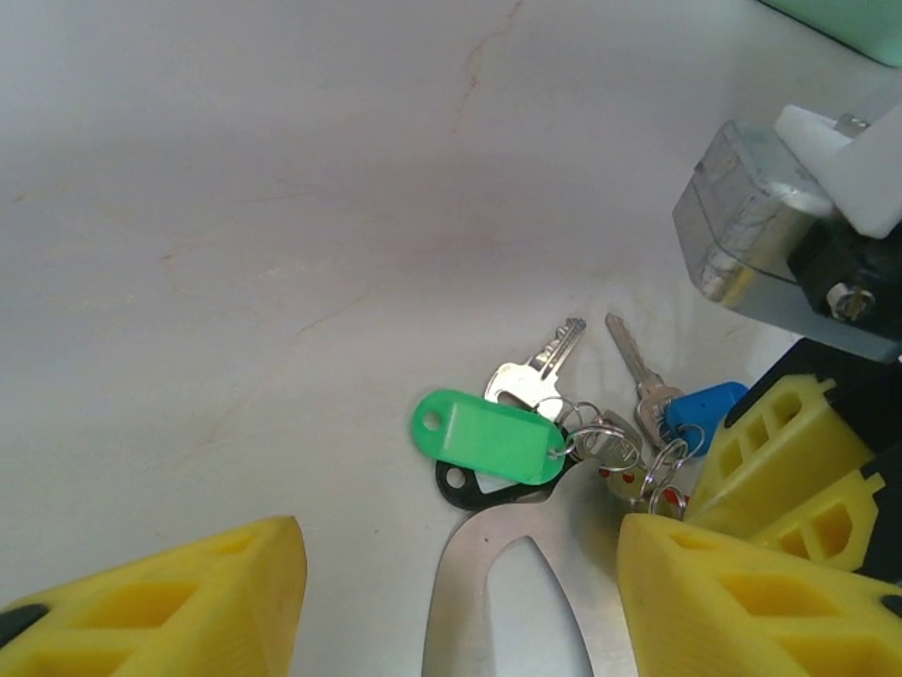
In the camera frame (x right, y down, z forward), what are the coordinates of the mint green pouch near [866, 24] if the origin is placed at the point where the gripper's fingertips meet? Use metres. (0.250, -0.225, 0.241)
